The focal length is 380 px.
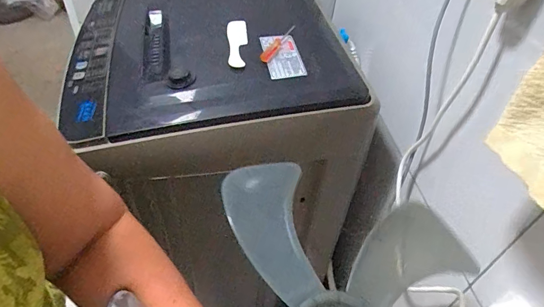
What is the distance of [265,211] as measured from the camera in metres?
0.394

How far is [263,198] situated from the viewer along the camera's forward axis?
1.327ft

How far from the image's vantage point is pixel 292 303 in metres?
0.336

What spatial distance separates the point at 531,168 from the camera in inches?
11.76

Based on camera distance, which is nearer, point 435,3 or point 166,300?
point 166,300

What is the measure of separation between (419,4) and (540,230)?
0.919 m

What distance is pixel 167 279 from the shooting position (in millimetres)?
341

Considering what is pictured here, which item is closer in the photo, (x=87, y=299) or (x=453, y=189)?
(x=87, y=299)

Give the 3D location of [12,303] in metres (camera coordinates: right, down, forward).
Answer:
(-0.163, 0.094, 0.239)

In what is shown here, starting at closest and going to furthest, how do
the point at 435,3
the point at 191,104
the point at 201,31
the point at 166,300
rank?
the point at 166,300 → the point at 191,104 → the point at 201,31 → the point at 435,3

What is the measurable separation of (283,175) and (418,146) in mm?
304

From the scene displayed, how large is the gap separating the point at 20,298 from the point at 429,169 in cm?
59.4

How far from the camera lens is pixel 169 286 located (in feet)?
1.108

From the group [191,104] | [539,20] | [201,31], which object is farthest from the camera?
[201,31]

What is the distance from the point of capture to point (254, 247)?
14.15 inches

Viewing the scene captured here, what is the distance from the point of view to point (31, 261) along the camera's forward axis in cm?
26.8

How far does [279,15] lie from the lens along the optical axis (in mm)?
788

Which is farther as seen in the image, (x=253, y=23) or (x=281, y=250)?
(x=253, y=23)

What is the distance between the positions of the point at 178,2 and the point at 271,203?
0.589 metres

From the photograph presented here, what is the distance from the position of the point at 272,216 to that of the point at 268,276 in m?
0.068

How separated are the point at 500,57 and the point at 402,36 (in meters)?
0.994

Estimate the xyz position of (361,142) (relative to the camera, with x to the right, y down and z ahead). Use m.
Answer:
(0.150, -0.018, 0.639)

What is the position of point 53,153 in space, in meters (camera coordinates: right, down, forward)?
(-0.182, 0.000, 0.317)
